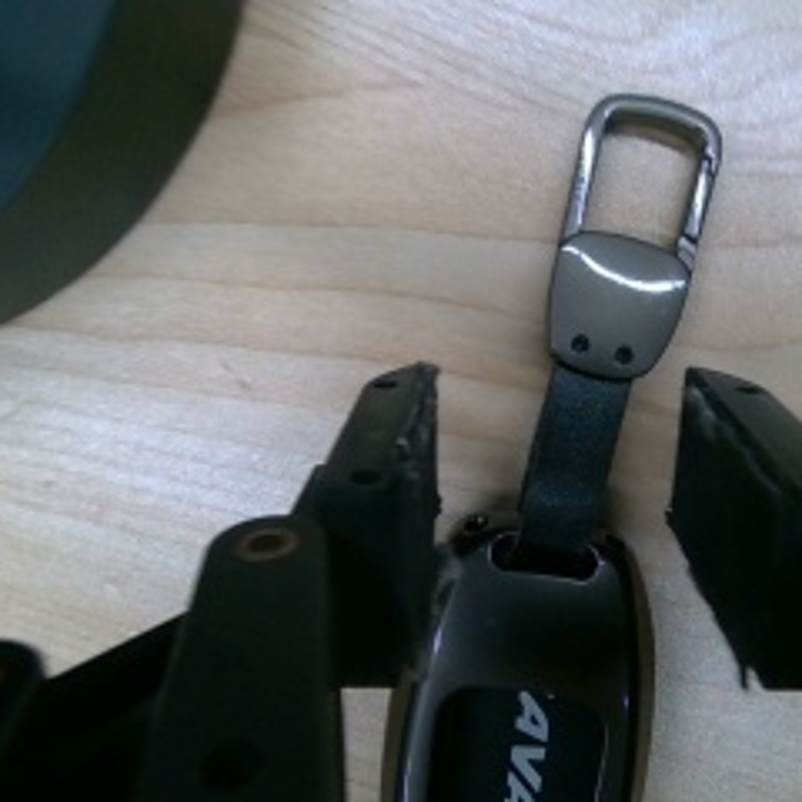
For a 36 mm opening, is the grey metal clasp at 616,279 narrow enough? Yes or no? Yes
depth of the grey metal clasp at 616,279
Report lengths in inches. Around 3.7 in
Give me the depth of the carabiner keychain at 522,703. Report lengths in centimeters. Around 8.8 cm
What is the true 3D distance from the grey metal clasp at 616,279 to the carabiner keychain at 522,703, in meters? Around 0.054 m
